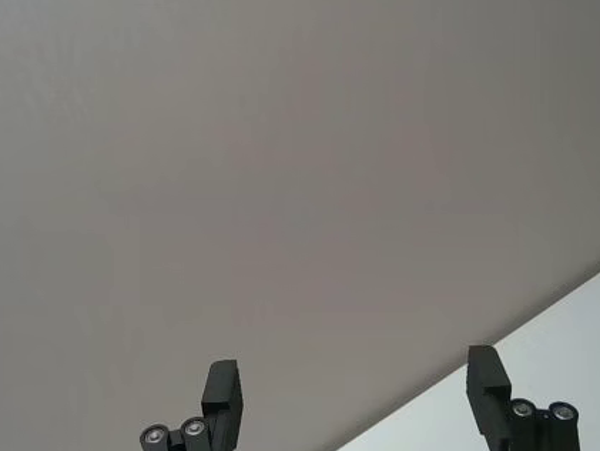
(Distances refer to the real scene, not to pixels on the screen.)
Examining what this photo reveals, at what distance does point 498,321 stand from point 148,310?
28.1cm

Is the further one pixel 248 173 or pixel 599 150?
pixel 599 150

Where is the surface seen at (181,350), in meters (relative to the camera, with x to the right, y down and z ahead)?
(-0.071, 0.074, 0.348)

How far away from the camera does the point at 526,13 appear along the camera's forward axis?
1.348ft

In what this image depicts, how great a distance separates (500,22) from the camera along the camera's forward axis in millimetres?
402

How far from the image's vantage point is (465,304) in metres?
0.441

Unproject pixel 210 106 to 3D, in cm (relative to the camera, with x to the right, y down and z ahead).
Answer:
(-5.2, -6.9, 32.3)

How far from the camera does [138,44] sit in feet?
0.983

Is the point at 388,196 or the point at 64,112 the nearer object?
the point at 64,112

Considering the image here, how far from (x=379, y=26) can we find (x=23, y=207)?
239 mm

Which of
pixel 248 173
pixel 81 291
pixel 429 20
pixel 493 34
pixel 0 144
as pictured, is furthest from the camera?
pixel 493 34

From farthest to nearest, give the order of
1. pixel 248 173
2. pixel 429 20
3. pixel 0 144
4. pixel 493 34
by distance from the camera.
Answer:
pixel 493 34, pixel 429 20, pixel 248 173, pixel 0 144

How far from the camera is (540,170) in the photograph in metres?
0.450

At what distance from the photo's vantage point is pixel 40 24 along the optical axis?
0.912 ft

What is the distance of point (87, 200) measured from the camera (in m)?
0.306

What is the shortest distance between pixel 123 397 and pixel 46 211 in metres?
0.118

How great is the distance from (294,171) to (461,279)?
168mm

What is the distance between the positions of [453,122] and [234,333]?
0.699 feet

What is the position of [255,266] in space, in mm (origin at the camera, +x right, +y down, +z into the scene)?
(-27, 25, 357)

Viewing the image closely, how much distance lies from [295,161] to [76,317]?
15.5 cm

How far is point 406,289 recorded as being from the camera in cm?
41.2

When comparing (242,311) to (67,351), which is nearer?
(67,351)

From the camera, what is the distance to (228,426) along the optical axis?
16.7cm
